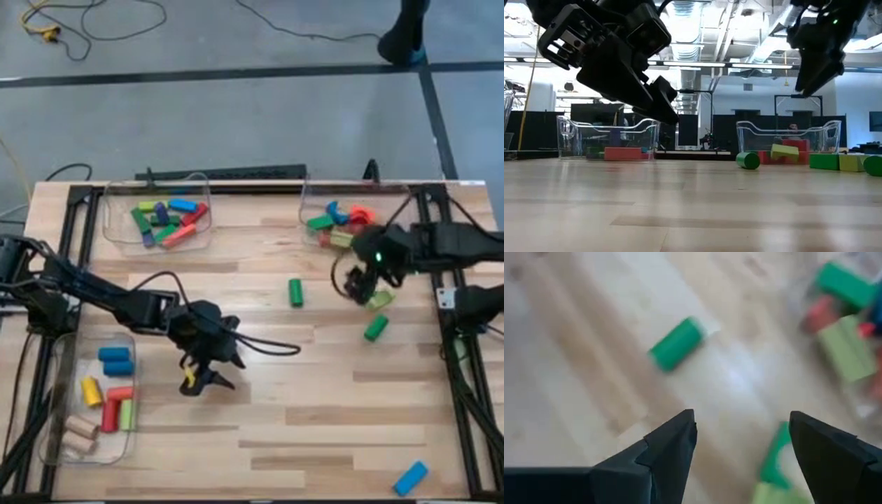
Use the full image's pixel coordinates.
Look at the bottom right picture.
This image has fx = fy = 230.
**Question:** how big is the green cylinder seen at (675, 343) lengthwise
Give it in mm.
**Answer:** 62 mm

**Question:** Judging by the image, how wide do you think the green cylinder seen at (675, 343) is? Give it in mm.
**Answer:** 32 mm

